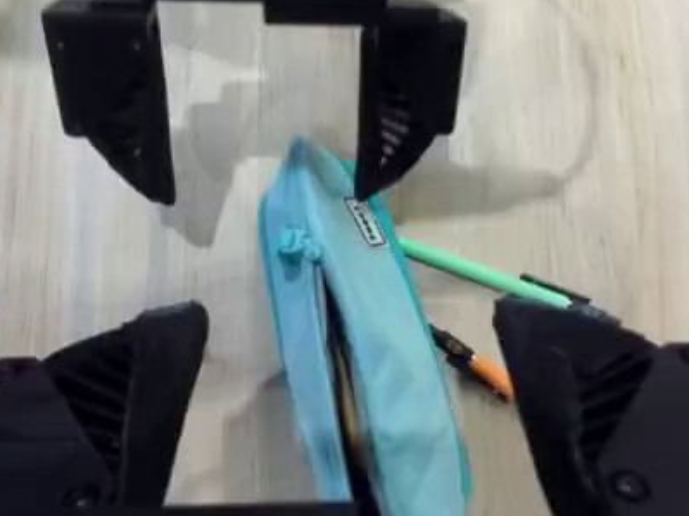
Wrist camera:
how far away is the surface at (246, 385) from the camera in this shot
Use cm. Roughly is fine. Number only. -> 38
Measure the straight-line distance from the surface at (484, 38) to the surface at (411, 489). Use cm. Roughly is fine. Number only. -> 29
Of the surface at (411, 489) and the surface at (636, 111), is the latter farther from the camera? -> Yes.
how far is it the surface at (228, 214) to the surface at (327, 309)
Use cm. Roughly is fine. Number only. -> 13
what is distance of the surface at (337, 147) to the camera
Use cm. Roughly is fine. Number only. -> 41
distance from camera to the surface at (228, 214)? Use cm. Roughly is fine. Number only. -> 40
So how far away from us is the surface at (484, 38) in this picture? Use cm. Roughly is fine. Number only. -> 42
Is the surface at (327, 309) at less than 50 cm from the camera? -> Yes.
